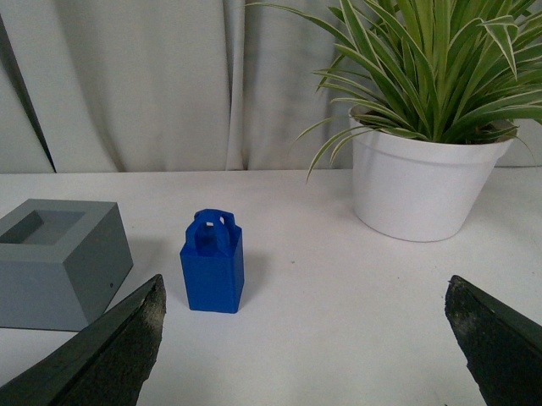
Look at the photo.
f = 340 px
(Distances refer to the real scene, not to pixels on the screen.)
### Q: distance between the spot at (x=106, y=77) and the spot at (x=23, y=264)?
34.2 cm

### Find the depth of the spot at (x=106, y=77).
49.7 cm

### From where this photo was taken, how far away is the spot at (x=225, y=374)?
26.3 cm

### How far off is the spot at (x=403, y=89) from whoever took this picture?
37.7 cm

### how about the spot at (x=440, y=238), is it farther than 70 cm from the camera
no

